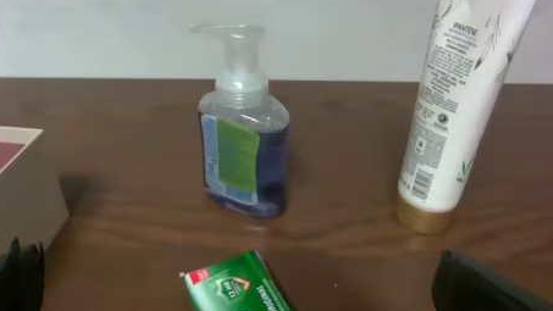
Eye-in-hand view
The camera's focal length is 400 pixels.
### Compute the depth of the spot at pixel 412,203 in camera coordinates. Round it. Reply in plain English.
The estimated depth of the spot at pixel 412,203 from the camera is 34 cm.

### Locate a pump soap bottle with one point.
241,137

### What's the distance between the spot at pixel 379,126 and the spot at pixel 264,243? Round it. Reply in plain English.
The straight-line distance between the spot at pixel 379,126 and the spot at pixel 264,243 is 25 cm.

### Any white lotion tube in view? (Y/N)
Y

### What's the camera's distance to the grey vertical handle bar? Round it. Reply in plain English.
I don't see the grey vertical handle bar anywhere in the frame.

